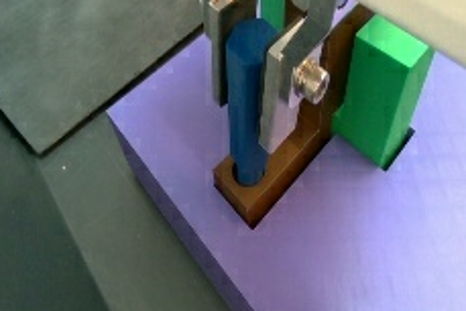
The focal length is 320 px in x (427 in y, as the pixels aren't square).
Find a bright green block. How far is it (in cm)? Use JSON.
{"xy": [389, 66], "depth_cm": 15.2}
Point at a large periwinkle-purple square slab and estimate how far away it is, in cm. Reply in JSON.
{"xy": [363, 287], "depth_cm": 15.4}
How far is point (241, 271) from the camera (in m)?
0.165
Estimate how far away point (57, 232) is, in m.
0.235
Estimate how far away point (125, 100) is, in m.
0.238
